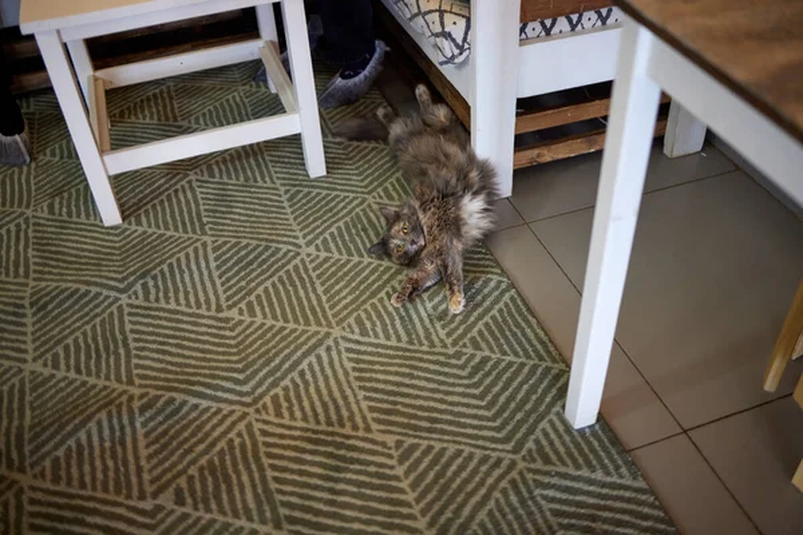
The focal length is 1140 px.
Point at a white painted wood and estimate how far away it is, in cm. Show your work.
Pixel: (614, 221)
Edges: (582, 425), (643, 28)
Apparent size = √((643 − 582)² + (425 − 28)²) = 402 px
Physical size ≈ 61.6 cm
Depth = focal length × physical size / apparent size = 1140 × 61.6 / 402 = 174.7 cm
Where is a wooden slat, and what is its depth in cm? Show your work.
Pixel: (565, 115)
Edges: (515, 125), (668, 95)
Apparent size = √((668 − 515)² + (125 − 95)²) = 156 px
Physical size ≈ 33.2 cm
Depth = focal length × physical size / apparent size = 1140 × 33.2 / 156 = 242.6 cm
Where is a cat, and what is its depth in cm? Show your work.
Pixel: (432, 198)
Edges: (424, 86), (451, 310)
Apparent size = √((451 − 424)² + (310 − 86)²) = 226 px
Physical size ≈ 46.2 cm
Depth = focal length × physical size / apparent size = 1140 × 46.2 / 226 = 233.0 cm
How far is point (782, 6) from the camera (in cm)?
154.8
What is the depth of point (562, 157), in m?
2.517
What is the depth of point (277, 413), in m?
2.078
